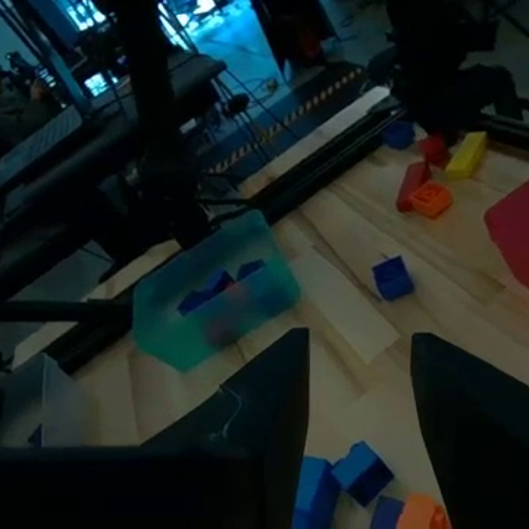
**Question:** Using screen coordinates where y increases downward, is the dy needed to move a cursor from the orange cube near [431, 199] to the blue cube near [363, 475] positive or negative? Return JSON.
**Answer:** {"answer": "positive"}

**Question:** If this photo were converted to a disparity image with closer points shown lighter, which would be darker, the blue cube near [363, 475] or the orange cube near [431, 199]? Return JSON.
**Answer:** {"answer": "the orange cube"}

